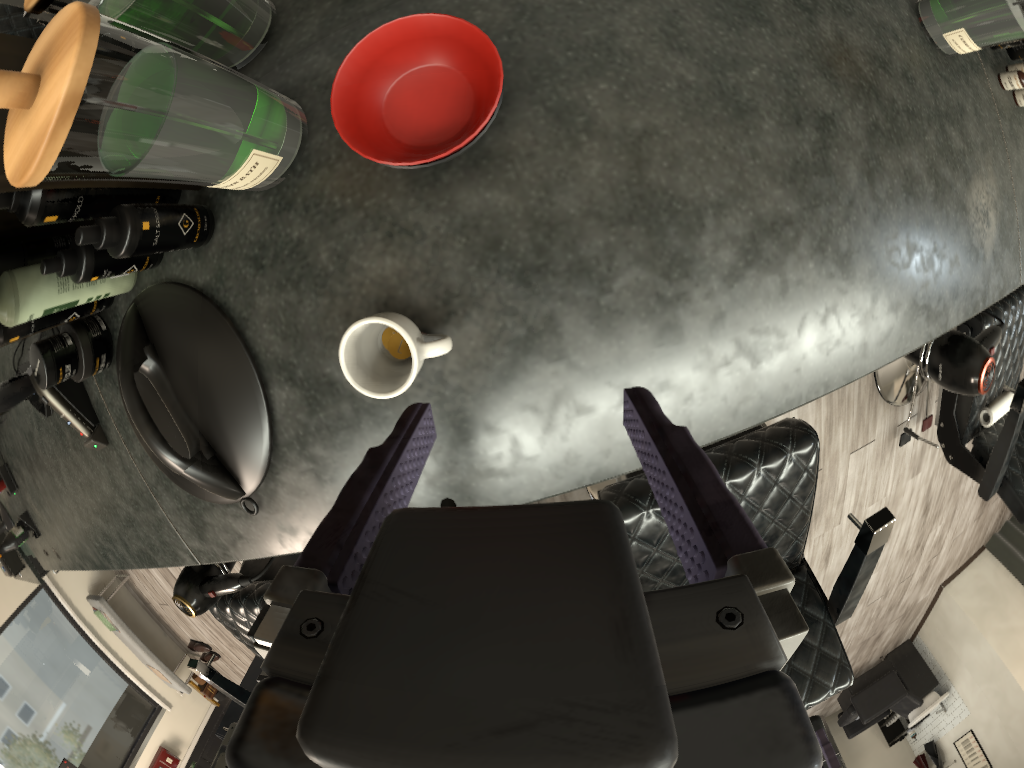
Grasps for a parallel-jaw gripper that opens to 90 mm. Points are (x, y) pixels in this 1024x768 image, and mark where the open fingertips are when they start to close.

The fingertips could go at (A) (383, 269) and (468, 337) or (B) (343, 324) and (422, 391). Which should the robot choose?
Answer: B

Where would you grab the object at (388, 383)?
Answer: [[358, 306], [427, 384]]

